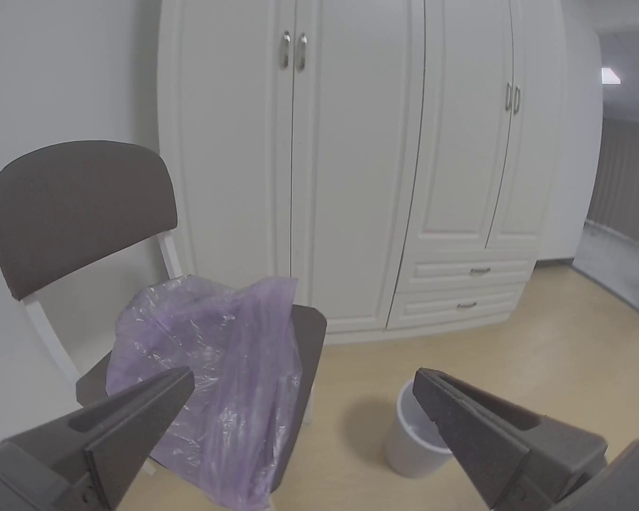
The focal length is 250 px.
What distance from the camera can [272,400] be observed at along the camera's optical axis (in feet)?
0.929

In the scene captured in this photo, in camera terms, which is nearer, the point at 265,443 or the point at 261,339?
the point at 265,443

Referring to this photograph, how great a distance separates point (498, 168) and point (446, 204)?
27.2 cm

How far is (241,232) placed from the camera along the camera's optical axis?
0.749m

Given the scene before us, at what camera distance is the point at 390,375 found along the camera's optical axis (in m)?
0.884

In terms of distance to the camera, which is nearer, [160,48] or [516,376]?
[160,48]

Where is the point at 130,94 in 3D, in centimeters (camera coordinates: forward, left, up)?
(61.6, 65.5, 56.7)

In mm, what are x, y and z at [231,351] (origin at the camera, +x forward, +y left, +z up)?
(334, 127, -141)

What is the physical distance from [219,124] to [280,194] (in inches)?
10.63

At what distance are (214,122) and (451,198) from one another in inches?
31.83

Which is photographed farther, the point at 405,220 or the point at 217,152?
the point at 405,220

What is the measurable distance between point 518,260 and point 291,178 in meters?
1.090

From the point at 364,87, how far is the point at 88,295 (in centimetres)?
100.5

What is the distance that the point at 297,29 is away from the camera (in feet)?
1.725

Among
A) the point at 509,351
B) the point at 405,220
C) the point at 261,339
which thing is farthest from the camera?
the point at 509,351

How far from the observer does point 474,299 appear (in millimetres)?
1036

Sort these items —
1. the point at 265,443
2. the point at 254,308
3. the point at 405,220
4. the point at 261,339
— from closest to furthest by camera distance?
the point at 265,443, the point at 261,339, the point at 254,308, the point at 405,220

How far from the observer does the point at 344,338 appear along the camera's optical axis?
101.8cm

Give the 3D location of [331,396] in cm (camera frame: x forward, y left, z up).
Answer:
(78.9, -4.8, -49.1)

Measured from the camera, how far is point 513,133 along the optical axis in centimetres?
73.6

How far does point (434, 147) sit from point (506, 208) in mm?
450

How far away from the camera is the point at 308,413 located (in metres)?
0.663

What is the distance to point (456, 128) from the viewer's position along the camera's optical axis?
0.706 m
